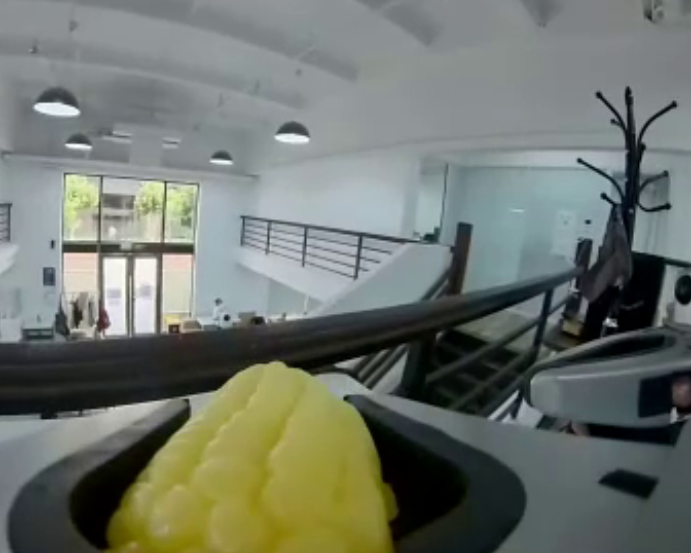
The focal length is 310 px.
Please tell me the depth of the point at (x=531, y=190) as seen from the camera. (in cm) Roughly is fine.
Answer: Depth: 474 centimetres.
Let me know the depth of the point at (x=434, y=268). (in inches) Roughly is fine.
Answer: It's 143 inches away.
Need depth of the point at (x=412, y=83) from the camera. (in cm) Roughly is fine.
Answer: The point at (x=412, y=83) sits about 419 centimetres away.
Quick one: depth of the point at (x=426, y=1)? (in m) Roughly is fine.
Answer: Roughly 2.76 metres.
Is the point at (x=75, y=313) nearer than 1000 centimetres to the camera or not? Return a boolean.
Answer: True
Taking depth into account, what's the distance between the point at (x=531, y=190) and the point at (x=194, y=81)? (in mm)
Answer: I'd say 5697 millimetres.
